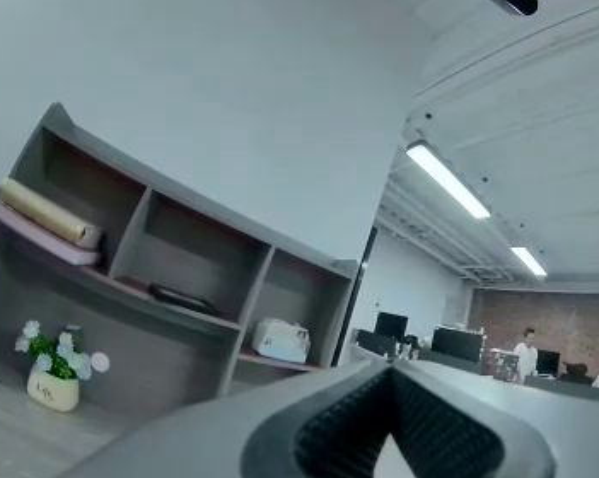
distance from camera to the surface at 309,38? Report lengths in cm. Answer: 86.3 centimetres.
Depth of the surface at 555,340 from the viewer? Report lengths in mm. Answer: 3031 millimetres.
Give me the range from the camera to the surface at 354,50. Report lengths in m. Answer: 0.949 metres.
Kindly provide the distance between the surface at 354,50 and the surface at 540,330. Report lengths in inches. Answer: 221.5 inches.
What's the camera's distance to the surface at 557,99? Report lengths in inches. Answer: 41.8 inches.
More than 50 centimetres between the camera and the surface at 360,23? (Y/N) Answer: Y.
